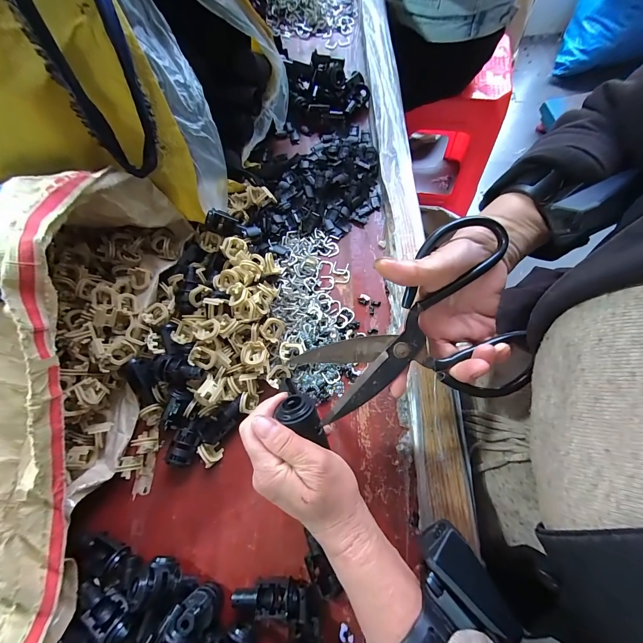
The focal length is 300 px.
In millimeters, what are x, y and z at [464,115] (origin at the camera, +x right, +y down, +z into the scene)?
(371, -535, 773)

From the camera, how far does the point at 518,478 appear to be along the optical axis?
25.5 centimetres

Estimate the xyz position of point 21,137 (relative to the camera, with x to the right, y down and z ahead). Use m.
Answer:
(-0.261, -0.160, 0.259)

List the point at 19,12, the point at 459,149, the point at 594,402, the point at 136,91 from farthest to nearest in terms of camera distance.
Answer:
the point at 459,149 > the point at 136,91 > the point at 19,12 > the point at 594,402

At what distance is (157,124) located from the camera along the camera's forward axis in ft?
0.955

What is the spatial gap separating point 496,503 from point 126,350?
397mm

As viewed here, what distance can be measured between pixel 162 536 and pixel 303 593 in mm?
147

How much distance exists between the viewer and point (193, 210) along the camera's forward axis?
361mm

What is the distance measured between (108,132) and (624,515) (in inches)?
17.68

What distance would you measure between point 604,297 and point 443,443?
0.179 metres

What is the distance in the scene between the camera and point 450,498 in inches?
10.53

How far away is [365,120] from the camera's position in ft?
1.487

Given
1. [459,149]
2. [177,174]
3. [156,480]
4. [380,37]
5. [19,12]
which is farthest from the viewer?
[459,149]

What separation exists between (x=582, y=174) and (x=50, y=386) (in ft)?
1.425

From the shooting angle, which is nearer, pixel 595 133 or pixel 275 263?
pixel 595 133

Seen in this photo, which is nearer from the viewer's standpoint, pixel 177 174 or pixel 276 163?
pixel 177 174

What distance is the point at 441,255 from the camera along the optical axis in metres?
0.214

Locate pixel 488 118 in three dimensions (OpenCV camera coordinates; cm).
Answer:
(43.9, -53.4, 78.5)

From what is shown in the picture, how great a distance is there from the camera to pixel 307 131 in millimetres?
457

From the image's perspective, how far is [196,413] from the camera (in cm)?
30.9

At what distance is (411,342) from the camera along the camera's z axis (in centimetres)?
22.6

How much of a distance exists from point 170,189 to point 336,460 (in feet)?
1.111

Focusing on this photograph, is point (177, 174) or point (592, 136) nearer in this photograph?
point (592, 136)
